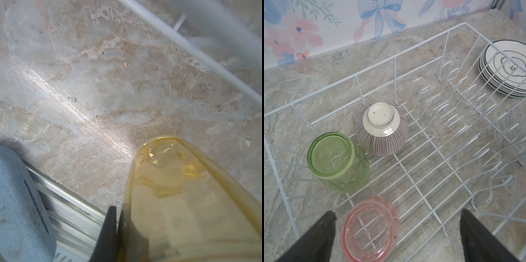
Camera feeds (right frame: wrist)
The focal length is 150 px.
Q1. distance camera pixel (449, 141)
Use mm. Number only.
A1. 341

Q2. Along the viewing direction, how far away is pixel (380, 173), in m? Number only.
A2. 0.305

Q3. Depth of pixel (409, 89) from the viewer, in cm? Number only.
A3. 40.2

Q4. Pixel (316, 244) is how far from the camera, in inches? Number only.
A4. 2.8

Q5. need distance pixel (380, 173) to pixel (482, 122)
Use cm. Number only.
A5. 27.7

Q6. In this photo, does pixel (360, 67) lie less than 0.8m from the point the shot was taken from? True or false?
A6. true

